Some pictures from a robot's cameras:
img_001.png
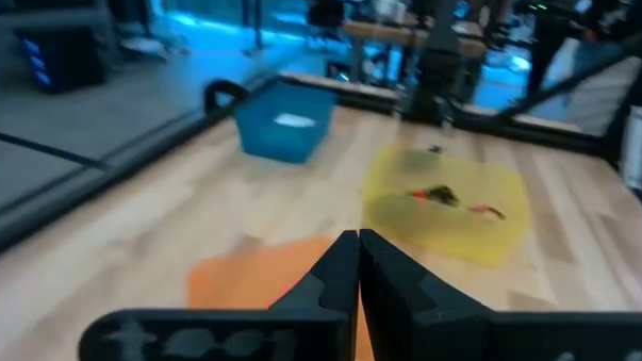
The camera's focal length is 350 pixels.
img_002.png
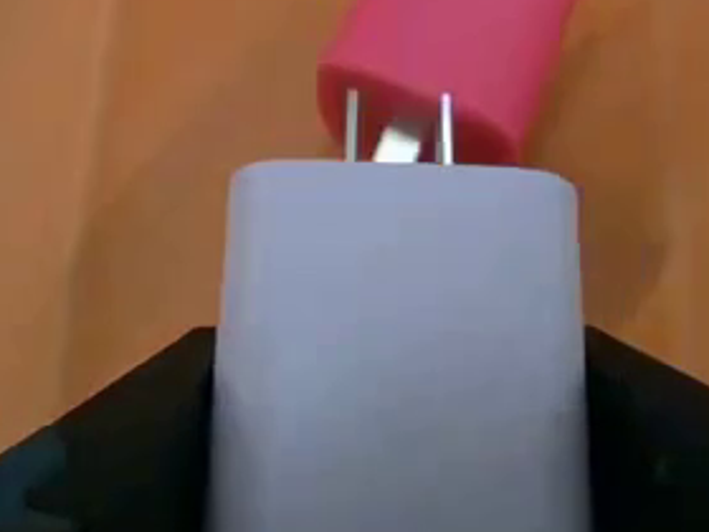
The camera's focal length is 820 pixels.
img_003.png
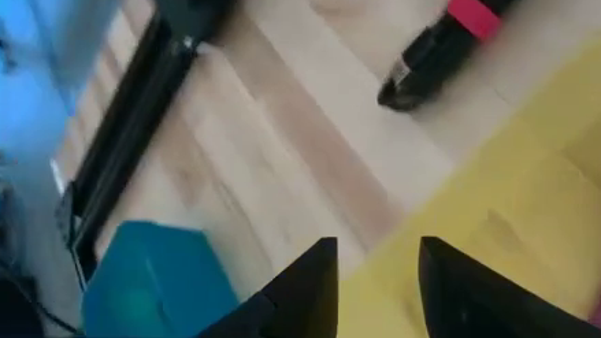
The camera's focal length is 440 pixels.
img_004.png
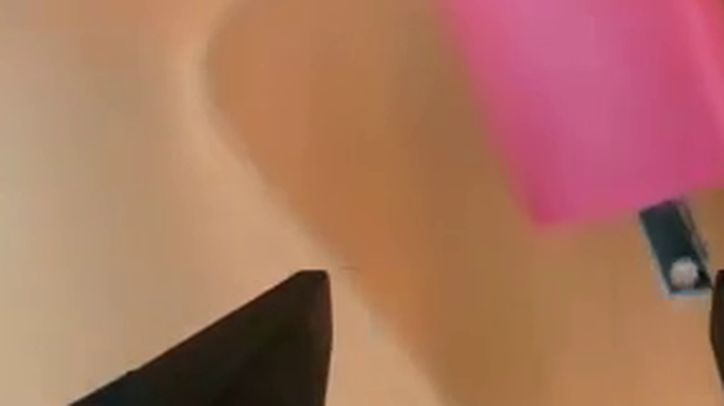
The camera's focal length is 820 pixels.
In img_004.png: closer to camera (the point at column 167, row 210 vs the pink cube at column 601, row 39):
the pink cube at column 601, row 39
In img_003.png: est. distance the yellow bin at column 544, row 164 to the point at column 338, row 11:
7.2 inches
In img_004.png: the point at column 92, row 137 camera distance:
6.6 inches
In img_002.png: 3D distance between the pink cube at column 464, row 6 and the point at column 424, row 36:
0.3 inches
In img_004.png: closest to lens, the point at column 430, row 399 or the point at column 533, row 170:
the point at column 533, row 170
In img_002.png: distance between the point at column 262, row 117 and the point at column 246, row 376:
3.1 inches
